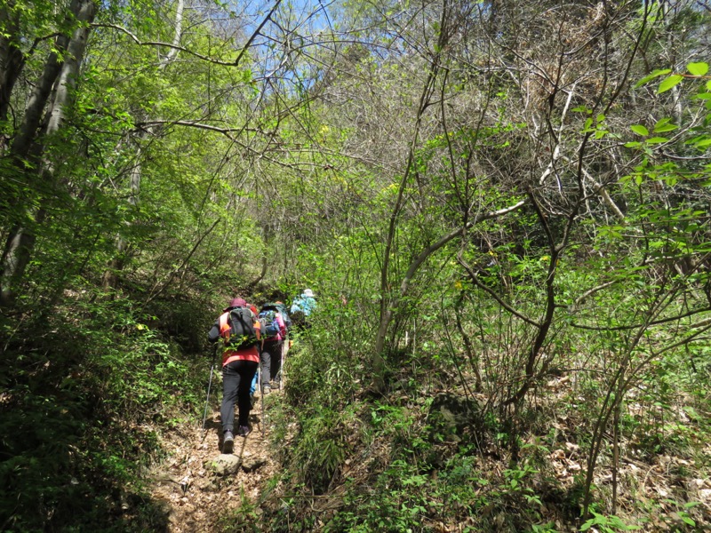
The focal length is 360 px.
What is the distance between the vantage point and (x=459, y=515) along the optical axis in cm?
292

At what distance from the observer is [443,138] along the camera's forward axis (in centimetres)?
384

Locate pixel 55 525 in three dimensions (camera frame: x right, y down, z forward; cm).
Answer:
(-265, 229, 315)

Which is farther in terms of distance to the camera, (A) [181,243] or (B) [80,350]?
(A) [181,243]

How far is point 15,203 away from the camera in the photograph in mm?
3016

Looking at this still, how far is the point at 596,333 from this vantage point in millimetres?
3436

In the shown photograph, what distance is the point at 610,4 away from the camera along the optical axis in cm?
331

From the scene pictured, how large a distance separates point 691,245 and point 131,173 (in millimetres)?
6774

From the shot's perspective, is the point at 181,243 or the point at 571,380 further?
the point at 181,243

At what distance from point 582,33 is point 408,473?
14.7 ft

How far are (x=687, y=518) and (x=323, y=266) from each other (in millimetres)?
4234

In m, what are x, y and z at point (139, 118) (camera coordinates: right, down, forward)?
(-4.29, -2.93, 7.08)

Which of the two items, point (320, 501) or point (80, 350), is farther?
point (80, 350)

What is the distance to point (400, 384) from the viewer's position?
438cm

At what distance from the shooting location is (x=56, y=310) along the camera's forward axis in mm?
4453

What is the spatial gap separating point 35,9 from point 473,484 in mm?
5911

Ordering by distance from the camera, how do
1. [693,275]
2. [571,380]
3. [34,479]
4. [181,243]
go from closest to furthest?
[693,275] < [34,479] < [571,380] < [181,243]

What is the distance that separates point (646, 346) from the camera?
3.59 metres

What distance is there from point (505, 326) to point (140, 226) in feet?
13.5

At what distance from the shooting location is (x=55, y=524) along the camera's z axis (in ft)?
10.4

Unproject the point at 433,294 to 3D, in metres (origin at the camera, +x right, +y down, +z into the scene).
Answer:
(0.92, 0.33, 4.22)

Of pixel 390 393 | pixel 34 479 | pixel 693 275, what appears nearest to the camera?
pixel 693 275

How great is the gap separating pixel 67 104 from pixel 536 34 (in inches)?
219
